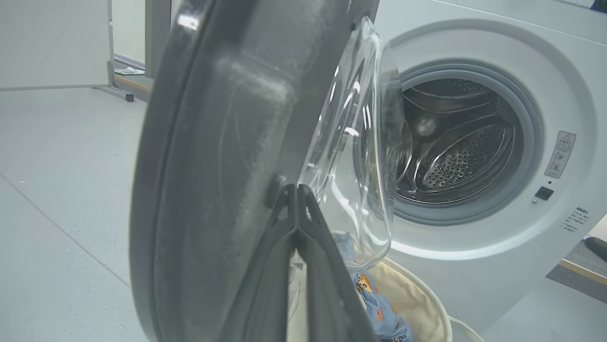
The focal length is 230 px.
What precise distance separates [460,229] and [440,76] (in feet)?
1.057

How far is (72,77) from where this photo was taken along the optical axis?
135.9 cm

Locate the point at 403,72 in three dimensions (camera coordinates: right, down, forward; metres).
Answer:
(0.197, -0.177, 0.442)

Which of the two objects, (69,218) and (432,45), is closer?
(432,45)

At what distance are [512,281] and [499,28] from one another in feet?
1.593

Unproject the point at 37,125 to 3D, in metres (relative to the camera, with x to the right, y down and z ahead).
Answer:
(-1.232, -0.192, 1.042)

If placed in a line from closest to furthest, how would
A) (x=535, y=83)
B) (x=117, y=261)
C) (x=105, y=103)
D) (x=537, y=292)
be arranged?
(x=535, y=83)
(x=117, y=261)
(x=537, y=292)
(x=105, y=103)

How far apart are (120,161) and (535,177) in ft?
4.283

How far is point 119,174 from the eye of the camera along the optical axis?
2.941 feet

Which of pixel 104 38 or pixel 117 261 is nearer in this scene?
pixel 117 261

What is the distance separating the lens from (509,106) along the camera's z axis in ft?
1.275

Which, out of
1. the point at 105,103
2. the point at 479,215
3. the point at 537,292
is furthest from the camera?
the point at 105,103

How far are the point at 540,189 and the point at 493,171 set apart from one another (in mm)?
81

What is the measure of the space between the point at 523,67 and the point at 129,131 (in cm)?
151.8

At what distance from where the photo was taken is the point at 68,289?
49.8 cm

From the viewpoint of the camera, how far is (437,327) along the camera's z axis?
17.19 inches

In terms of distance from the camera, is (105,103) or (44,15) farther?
(105,103)

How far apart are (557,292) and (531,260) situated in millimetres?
836

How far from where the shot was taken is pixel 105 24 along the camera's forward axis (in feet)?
4.407

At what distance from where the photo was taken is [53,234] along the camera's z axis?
0.604 m

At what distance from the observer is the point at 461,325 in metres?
0.462

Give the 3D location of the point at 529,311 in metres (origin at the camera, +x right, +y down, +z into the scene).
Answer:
(0.805, 0.512, 0.772)

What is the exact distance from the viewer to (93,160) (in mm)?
927
